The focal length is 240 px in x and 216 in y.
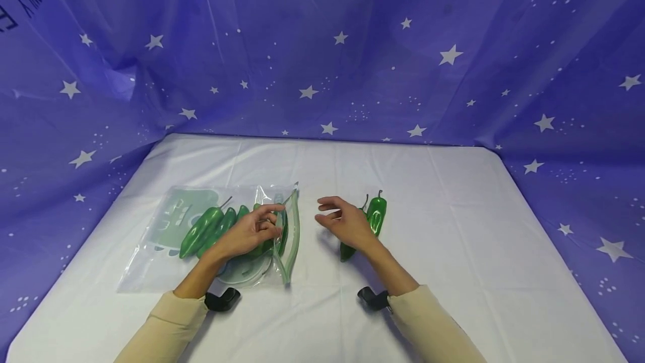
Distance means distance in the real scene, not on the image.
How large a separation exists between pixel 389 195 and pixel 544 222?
36.7cm

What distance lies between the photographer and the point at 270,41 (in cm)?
44.9

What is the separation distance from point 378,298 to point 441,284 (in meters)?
0.15

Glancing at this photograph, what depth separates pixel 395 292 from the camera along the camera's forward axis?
1.135ft

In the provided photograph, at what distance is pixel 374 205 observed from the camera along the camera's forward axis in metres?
0.55

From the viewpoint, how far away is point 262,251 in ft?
1.52

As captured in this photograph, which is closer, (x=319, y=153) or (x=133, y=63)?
(x=133, y=63)

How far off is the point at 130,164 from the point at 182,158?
115mm

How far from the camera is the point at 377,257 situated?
35.8 centimetres

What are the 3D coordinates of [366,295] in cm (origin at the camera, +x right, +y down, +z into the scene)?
(7.2, 21.2, 39.6)

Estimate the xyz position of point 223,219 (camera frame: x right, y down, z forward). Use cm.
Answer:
(-21.2, 8.9, 50.1)

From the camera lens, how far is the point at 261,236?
0.40 meters

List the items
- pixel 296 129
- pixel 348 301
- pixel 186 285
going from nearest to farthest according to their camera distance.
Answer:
pixel 186 285, pixel 348 301, pixel 296 129

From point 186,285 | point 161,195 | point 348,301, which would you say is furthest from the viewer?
point 161,195

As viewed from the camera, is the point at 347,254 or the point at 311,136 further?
the point at 311,136

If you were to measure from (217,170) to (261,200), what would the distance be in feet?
0.56

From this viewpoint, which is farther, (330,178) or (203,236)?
(330,178)

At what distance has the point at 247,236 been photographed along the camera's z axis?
393 mm

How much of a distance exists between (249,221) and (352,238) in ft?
0.60

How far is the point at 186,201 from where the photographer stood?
552 mm

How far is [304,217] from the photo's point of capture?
54.0 cm

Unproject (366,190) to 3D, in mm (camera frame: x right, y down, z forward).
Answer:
(108, 24, 602)

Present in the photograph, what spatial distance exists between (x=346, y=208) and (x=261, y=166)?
318 millimetres
